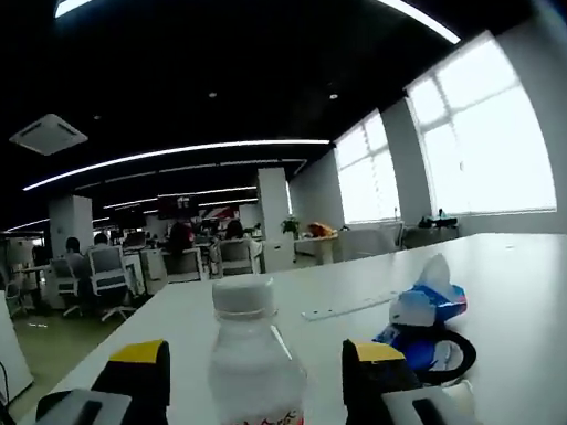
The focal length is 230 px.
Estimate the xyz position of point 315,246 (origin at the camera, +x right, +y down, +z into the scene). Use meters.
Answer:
(0.484, 0.509, 3.470)

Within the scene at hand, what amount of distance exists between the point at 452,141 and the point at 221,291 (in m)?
2.892

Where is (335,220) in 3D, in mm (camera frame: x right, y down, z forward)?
(1095, 152, 4848)

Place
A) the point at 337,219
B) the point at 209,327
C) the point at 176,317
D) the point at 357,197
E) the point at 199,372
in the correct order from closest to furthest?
the point at 199,372 → the point at 209,327 → the point at 176,317 → the point at 357,197 → the point at 337,219

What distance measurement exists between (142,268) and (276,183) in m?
3.280

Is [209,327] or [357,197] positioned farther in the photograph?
[357,197]

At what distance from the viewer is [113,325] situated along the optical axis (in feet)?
6.680

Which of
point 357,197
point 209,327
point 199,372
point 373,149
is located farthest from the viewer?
point 357,197

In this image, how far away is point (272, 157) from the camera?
16.615 feet

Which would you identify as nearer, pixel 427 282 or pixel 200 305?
pixel 427 282

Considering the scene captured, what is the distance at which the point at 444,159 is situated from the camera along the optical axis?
87.28 inches

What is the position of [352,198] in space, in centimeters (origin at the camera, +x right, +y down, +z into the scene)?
(128.5, -28.2, 425.7)

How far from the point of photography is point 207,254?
270.9 cm

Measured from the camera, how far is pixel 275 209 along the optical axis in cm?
505.0

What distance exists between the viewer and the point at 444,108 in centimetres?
204.3

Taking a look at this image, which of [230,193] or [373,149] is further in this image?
[230,193]

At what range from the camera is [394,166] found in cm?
305.1

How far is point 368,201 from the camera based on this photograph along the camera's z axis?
3789 millimetres

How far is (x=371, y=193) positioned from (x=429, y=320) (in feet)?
12.025

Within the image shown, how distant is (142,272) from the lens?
110.61 inches

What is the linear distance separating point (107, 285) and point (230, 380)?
9.426 feet

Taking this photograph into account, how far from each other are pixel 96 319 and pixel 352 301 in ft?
10.772

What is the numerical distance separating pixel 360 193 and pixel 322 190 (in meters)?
1.410
